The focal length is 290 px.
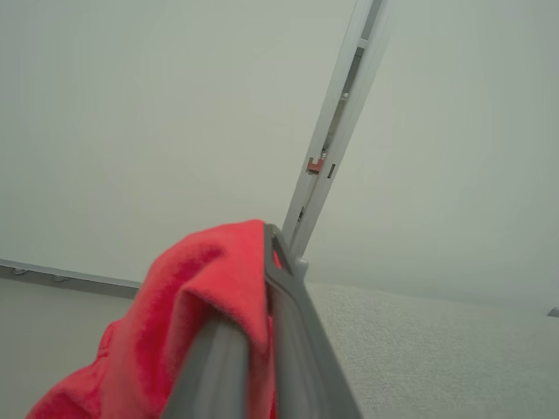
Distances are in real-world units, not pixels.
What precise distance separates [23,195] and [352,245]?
0.790 metres

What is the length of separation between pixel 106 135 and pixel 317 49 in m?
0.457

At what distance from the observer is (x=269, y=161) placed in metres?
0.636

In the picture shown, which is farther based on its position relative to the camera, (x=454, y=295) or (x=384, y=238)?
(x=454, y=295)

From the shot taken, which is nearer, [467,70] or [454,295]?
[467,70]

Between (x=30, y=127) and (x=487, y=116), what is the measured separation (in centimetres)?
98.1

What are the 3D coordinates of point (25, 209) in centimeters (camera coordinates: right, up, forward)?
(-57.4, -0.1, 58.2)

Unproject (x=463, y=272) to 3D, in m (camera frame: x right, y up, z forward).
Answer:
(0.521, -0.180, 0.856)

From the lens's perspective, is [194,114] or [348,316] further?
[194,114]

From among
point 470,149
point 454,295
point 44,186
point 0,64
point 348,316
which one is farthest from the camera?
point 454,295

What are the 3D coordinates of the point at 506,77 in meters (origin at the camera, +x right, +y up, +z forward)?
(0.488, 0.285, 0.641)

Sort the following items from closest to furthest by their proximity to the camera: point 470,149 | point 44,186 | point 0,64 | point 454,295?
point 0,64 < point 44,186 < point 470,149 < point 454,295

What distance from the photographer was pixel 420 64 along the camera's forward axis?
1.977 feet

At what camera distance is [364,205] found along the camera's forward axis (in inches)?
28.26

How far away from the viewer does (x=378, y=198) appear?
0.717 m

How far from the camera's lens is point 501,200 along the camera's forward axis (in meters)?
0.772

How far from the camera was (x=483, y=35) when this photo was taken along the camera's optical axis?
59.7 centimetres

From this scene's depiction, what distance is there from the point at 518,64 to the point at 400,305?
584 millimetres

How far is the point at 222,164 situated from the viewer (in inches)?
24.41

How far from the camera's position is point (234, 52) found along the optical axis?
1.757 feet

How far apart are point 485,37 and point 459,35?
58 mm

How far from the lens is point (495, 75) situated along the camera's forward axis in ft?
2.083

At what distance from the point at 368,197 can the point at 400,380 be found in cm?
44.9
